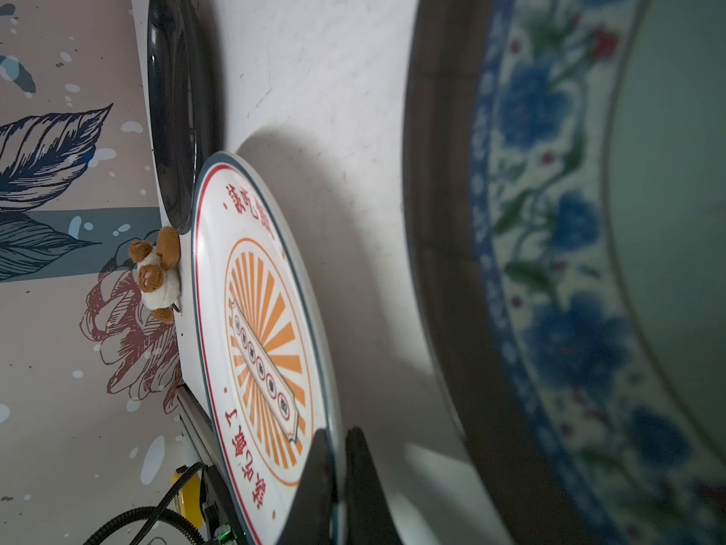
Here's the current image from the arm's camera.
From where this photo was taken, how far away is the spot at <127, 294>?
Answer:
43.2 centimetres
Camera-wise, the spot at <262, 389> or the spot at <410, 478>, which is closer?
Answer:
the spot at <410, 478>
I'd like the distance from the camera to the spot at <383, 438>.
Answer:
9.6 centimetres
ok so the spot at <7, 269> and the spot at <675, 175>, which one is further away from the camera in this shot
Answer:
the spot at <7, 269>
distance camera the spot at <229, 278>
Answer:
16.7 centimetres
